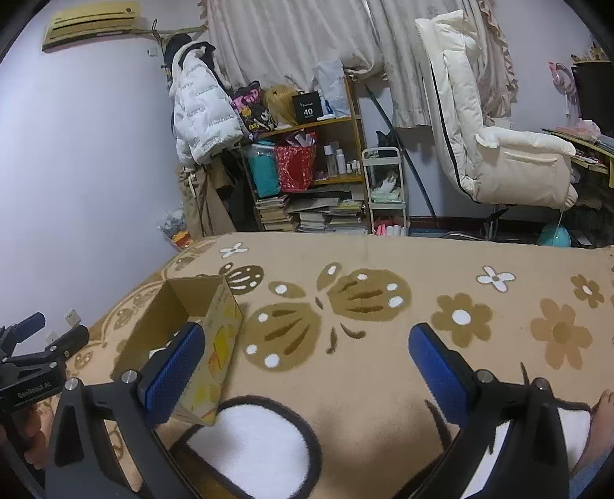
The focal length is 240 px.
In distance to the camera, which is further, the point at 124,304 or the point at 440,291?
the point at 124,304

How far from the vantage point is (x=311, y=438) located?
23.8cm

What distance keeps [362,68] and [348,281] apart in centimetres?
120.8

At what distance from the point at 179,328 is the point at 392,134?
1.14 meters

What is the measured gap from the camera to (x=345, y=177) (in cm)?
124.6

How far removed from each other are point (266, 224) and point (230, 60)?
3.793ft

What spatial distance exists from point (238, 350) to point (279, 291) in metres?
0.17

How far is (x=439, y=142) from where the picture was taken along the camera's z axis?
731 mm

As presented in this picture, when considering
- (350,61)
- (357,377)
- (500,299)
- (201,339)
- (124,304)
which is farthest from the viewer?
(350,61)

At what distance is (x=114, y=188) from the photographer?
110.1 cm

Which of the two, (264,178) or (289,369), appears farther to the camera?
(264,178)

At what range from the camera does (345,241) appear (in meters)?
0.66

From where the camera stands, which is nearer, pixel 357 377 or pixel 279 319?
pixel 357 377

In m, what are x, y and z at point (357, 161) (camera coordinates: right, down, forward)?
(0.279, -0.487, 1.257)

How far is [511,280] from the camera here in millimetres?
367

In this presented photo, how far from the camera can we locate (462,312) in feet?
1.13

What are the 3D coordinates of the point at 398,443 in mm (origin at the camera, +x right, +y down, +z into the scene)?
(111, 232, 205)

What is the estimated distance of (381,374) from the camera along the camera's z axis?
301 millimetres

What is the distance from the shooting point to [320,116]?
3.651 ft

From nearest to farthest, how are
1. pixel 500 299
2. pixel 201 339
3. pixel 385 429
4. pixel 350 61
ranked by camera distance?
pixel 201 339
pixel 385 429
pixel 500 299
pixel 350 61

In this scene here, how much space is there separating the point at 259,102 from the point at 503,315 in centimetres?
143.8

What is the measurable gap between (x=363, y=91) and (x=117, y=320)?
1.56m

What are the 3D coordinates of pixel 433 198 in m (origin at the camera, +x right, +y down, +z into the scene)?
(0.788, -0.323, 1.343)
